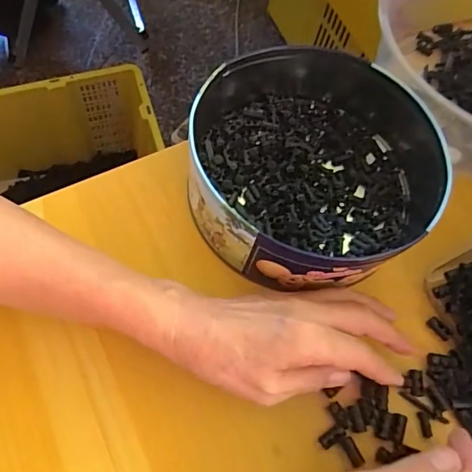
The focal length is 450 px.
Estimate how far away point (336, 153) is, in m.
0.34
